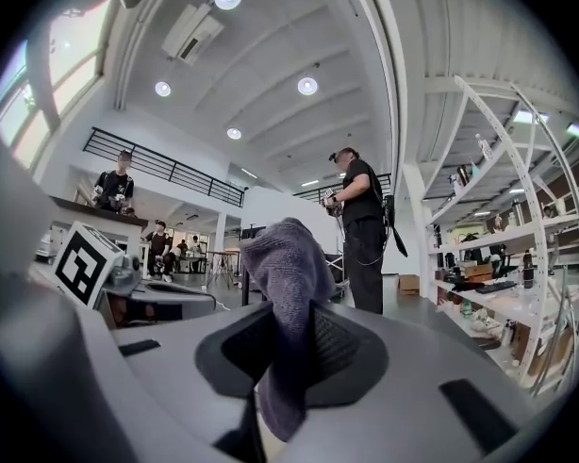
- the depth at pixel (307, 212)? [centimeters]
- ~407.6 centimeters
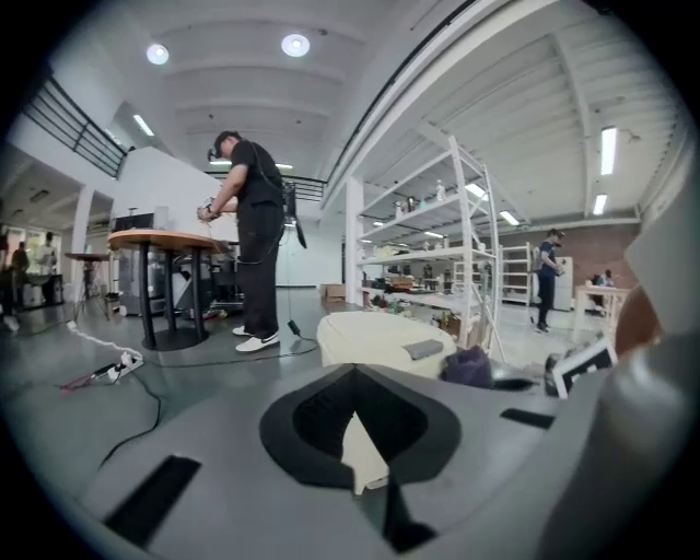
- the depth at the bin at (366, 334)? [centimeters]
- ~26.8 centimeters
